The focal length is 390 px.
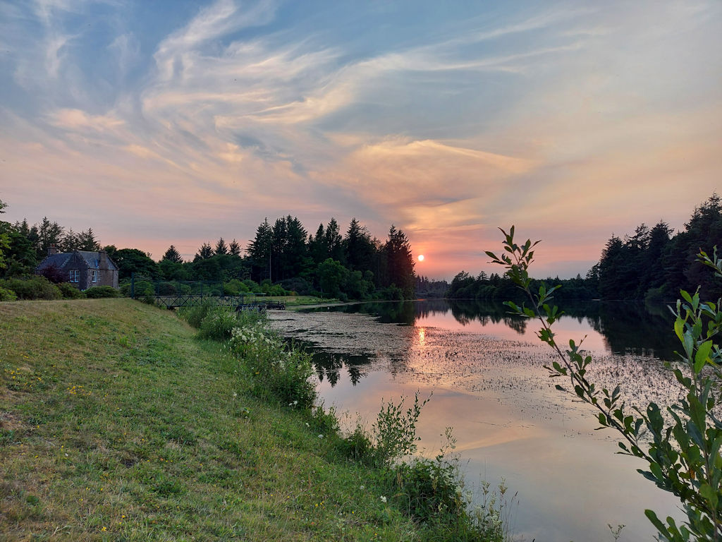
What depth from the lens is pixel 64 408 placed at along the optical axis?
19.6 ft

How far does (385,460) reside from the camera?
290 inches

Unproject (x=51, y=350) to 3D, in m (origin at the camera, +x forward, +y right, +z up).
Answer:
(8.59, -6.86, -1.76)

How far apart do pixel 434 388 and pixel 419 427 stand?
376 cm

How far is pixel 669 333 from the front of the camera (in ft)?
86.9

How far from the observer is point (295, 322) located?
115ft

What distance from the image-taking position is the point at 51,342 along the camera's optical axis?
357 inches

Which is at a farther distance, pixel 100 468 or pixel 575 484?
pixel 575 484

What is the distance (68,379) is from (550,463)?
9752mm

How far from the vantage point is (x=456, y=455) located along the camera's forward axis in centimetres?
841

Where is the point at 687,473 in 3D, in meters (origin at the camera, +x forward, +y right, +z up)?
(1.54, 1.30, -0.80)

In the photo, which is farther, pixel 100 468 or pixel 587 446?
pixel 587 446

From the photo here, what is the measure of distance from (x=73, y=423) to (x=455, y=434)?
7854 mm

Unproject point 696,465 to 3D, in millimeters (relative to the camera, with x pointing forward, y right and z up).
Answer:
(1433, 1238, -718)

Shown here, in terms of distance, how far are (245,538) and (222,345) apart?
12447 mm

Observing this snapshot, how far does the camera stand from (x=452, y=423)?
34.1ft

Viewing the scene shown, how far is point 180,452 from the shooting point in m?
5.65

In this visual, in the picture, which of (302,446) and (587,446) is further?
(587,446)

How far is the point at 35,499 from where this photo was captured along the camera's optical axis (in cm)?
381

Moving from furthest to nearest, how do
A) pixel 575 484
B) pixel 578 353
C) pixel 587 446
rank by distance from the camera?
pixel 587 446 → pixel 575 484 → pixel 578 353

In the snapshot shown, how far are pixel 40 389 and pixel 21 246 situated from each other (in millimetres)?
33157

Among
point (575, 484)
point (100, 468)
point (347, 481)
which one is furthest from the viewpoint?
point (575, 484)

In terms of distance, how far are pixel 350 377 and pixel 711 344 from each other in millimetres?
14389
